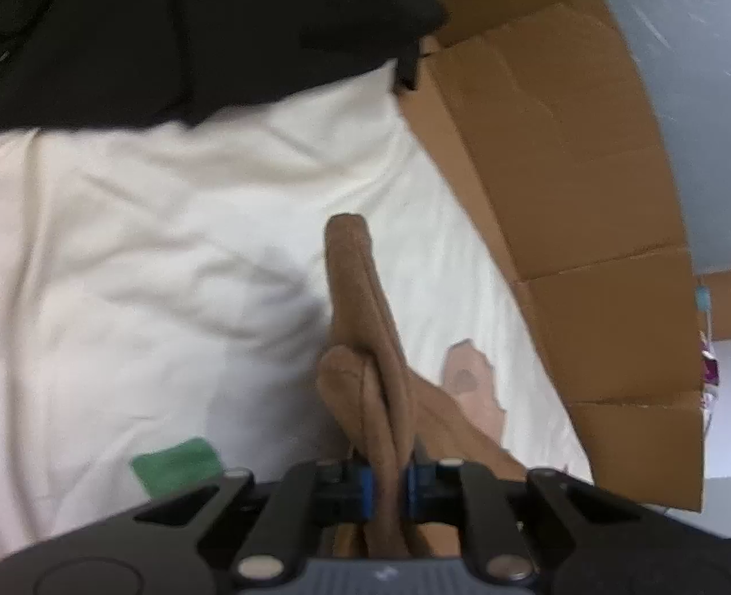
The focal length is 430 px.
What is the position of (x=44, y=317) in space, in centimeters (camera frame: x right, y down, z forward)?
(-12.3, 0.4, 12.9)

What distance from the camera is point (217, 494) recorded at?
7.9 cm

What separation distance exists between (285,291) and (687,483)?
2.099ft

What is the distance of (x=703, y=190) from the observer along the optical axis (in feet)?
1.18

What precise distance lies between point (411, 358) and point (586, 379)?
0.37 meters

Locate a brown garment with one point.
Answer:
(358, 306)

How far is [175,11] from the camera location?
13.1 centimetres

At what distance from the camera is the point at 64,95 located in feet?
0.39

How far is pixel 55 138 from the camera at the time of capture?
12.4 cm

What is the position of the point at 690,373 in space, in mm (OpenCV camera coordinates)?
(420, 87, 427)

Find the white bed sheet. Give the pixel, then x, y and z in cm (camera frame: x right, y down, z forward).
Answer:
[132, 260], at (-9.8, -1.7, 15.9)

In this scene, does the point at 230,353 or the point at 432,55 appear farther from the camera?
the point at 432,55

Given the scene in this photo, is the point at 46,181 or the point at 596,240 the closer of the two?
the point at 46,181

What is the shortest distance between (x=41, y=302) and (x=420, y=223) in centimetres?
25.8

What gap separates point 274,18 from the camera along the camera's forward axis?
157mm

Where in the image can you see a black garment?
[161, 26]

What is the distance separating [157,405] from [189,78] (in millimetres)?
139

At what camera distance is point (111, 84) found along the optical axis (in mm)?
130

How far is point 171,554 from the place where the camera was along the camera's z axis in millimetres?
55

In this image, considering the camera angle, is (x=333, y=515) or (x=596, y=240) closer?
(x=333, y=515)
